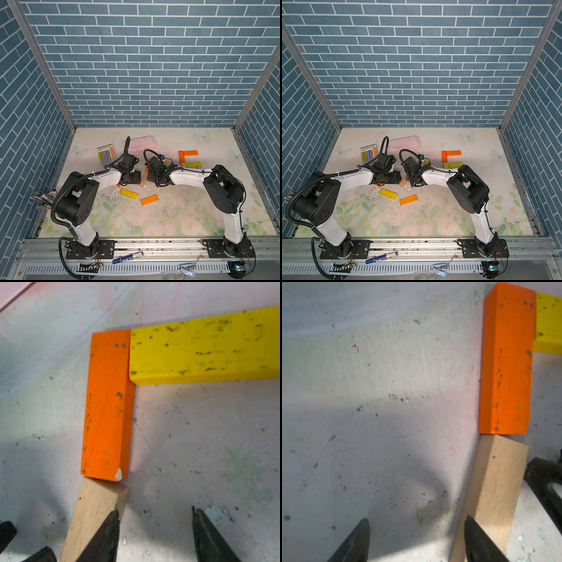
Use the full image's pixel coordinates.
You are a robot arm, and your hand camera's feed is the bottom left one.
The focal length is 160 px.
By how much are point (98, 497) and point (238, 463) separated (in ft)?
0.28

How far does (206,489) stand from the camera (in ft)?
0.30

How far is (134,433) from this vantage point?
10.9 centimetres

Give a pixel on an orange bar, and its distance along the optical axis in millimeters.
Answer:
[107, 403], 101 millimeters

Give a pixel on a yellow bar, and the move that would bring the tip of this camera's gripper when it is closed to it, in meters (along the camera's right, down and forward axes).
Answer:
(219, 345), offset (0.033, -0.091, -0.013)

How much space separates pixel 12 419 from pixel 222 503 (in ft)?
0.60

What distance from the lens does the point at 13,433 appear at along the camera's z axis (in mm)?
152

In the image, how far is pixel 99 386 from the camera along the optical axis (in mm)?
103

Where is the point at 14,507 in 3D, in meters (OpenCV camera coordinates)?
(-0.110, 0.071, 0.146)

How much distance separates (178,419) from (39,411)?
0.12 m

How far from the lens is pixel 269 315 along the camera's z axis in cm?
7.3

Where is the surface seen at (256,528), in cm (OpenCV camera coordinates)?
(6.4, 5.4, 8.0)

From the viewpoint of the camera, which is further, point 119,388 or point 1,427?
point 1,427

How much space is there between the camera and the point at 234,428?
0.09m

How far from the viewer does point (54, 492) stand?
131 millimetres

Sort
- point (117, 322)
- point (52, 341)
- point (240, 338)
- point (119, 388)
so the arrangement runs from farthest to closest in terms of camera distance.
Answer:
point (52, 341) → point (117, 322) → point (119, 388) → point (240, 338)

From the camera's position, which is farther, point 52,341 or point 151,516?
point 52,341

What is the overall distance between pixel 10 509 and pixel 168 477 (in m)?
0.15

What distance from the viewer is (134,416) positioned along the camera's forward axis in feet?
0.36

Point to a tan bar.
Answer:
[93,515]
